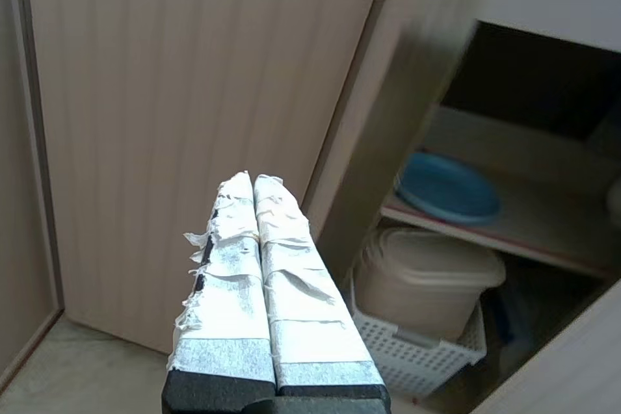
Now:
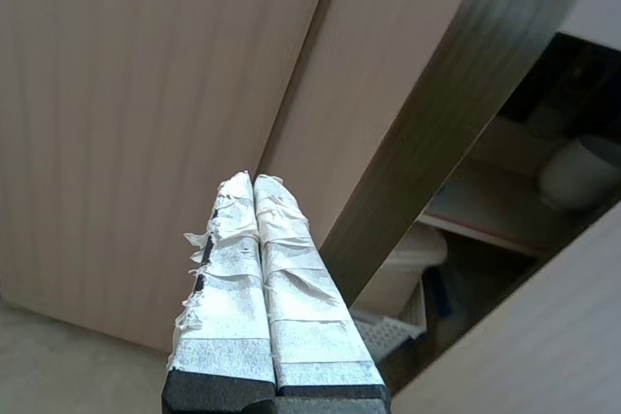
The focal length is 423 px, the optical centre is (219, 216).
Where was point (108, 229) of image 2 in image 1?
[165, 249]
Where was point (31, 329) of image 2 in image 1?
[92, 345]
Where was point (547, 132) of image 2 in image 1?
[613, 150]
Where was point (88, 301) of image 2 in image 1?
[145, 318]
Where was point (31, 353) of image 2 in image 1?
[92, 367]
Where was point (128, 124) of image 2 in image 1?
[186, 151]
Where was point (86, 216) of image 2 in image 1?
[146, 237]
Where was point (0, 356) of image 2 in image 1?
[64, 369]
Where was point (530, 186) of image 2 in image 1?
[597, 206]
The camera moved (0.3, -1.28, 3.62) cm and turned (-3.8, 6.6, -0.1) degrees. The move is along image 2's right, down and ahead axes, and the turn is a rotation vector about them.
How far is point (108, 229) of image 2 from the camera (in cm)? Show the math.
Same point in image 1: (165, 249)
Lens distortion: small
Corrected for the turn = (165, 249) rotated by (3.8, -6.6, 0.1) degrees = (115, 221)
Shift in y = 221 − 229 = -8 px, too small to triangulate
Depth by eye ≈ 67.6 cm
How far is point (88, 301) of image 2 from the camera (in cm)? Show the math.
Same point in image 1: (145, 318)
Lens distortion: small
Corrected for the turn = (145, 318) rotated by (3.8, -6.6, 0.1) degrees = (95, 291)
Shift in y = 291 − 301 = -10 px
Pixels from centre = 291 − 216 = 75 px
Depth = (focal length × move down − pixels from centre × move ahead) ÷ shift = (423 × (-1.28) − 75 × 3.62) ÷ (-10) = (-541.44 − 271.5) ÷ (-10) = -812.94 ÷ (-10) = 81.3 cm
